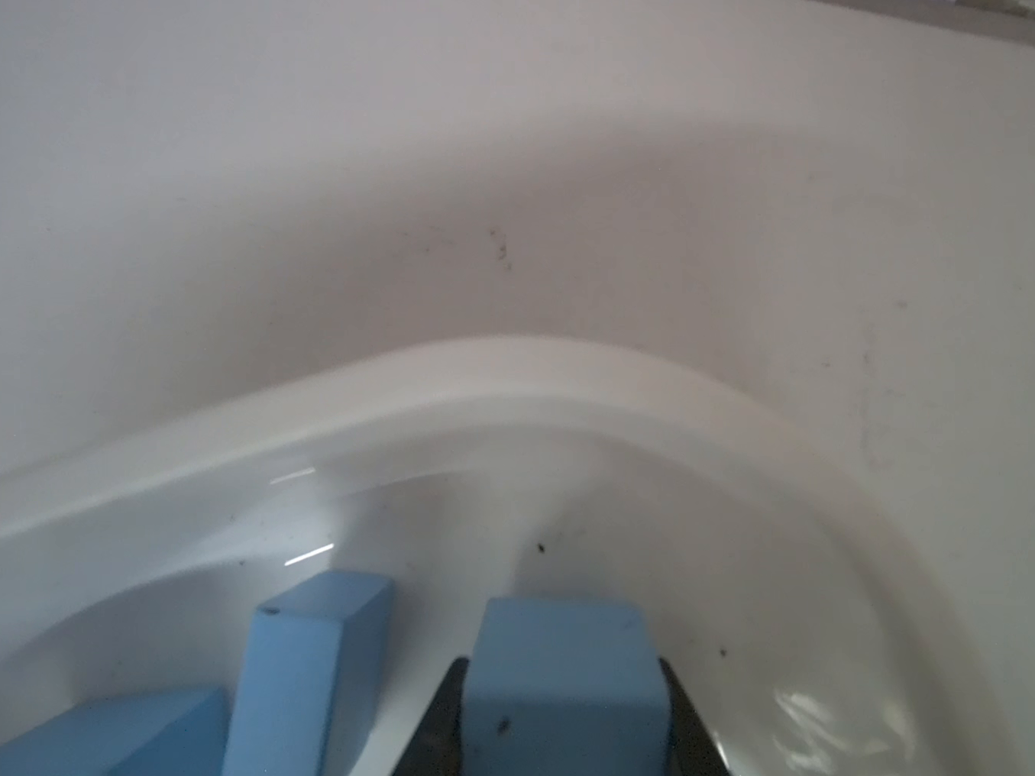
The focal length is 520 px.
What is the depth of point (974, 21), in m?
0.150
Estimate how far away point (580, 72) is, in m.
0.126
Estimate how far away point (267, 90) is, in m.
0.122
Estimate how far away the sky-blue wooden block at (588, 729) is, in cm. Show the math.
True span ≈ 3.0 cm
Edges: (461, 725), (668, 732)
Span in pixels = √((668 - 461)² + (732 - 725)²) = 207 px
Distance = focal length · true span / span in pixels = 520 · 3.0 / 207 = 7.5 cm
